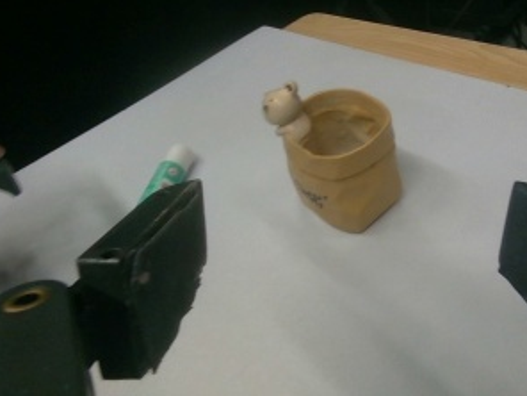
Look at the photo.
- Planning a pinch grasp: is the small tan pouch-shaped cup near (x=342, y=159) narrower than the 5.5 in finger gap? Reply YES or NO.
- YES
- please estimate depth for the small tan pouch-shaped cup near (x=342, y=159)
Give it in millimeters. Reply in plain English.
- From where the picture was taken, the small tan pouch-shaped cup near (x=342, y=159) is about 232 mm away.
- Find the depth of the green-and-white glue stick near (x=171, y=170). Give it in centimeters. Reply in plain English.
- In this image, the depth of the green-and-white glue stick near (x=171, y=170) is roughly 35.9 cm.
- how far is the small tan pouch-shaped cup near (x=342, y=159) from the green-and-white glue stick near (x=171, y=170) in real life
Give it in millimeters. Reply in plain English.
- Going straight from the green-and-white glue stick near (x=171, y=170) to the small tan pouch-shaped cup near (x=342, y=159) covers 196 mm.
